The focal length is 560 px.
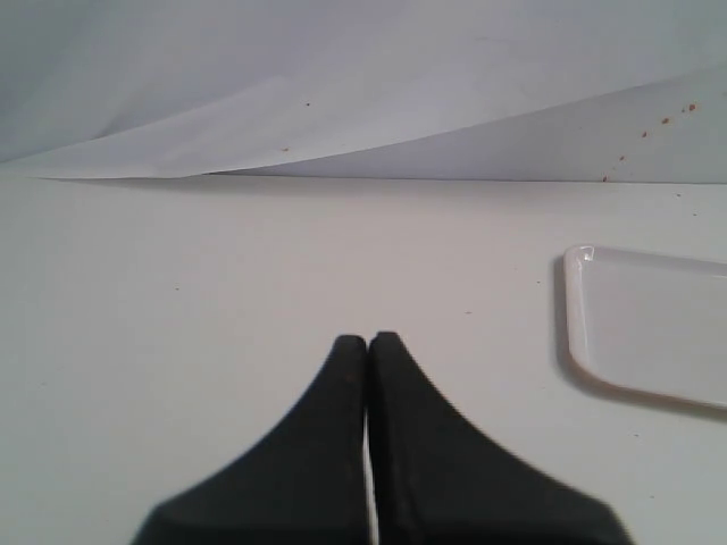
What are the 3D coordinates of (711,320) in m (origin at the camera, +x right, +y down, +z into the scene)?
(0.272, 0.057, 0.440)

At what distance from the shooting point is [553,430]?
0.348 metres

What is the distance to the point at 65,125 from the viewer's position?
2.117 feet

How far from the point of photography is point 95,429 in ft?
1.148

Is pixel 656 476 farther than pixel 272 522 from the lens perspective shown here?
Yes

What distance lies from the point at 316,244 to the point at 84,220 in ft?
0.829

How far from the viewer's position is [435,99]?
0.598 meters

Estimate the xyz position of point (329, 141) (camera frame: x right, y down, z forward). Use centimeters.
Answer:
(-3.6, -12.0, 63.3)

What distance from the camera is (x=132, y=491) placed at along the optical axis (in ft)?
1.024

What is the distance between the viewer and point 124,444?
33.9 cm

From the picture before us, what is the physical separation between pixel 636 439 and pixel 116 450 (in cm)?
31.2

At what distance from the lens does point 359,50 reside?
57.4cm

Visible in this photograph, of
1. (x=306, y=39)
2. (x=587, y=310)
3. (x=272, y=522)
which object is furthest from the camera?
(x=306, y=39)

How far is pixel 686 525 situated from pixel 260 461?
0.311m

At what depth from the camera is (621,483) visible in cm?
31.6

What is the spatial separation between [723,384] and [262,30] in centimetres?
50.1

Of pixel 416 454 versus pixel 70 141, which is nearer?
pixel 416 454

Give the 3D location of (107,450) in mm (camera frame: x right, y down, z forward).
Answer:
(-151, 121, 336)

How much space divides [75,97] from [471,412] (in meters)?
0.542

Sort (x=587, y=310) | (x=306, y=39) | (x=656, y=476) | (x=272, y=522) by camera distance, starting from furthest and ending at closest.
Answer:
1. (x=306, y=39)
2. (x=587, y=310)
3. (x=656, y=476)
4. (x=272, y=522)

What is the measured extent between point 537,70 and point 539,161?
12.6cm

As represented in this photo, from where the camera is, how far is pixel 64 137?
65.4 cm
